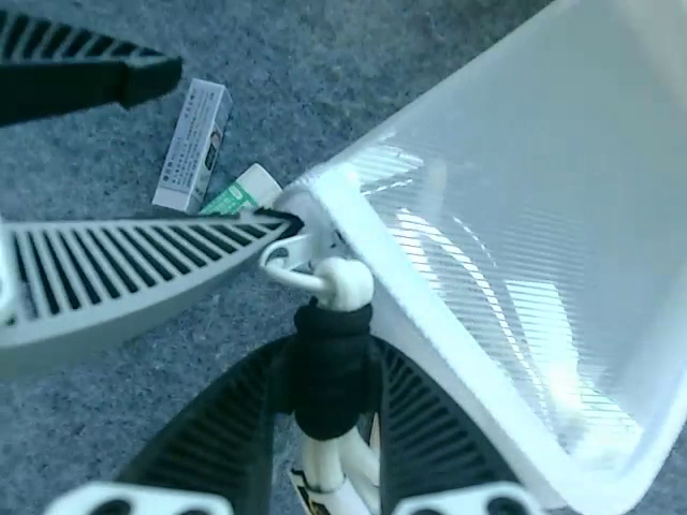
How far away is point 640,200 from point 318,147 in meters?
0.16

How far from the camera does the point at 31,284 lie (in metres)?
0.08

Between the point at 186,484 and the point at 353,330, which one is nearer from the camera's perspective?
the point at 186,484

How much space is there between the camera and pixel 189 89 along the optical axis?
220 mm

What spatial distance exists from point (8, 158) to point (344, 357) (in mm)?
203

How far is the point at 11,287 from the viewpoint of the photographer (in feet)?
0.26

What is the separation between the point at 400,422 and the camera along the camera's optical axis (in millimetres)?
96

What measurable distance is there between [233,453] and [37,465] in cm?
16.5

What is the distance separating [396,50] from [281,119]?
68 mm

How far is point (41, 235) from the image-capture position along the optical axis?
0.293ft

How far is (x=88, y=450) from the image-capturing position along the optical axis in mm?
202

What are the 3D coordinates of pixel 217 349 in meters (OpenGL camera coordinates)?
(-0.061, -0.040, -0.211)

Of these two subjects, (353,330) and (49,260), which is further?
(353,330)

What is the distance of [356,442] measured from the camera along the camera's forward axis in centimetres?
12.3

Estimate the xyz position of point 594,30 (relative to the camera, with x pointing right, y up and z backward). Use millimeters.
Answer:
(122, 117, -250)

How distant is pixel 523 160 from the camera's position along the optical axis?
22.6 cm

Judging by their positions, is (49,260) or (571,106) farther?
(571,106)

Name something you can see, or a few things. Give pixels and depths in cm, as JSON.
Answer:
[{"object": "eraser", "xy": [193, 145], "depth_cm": 21.5}]
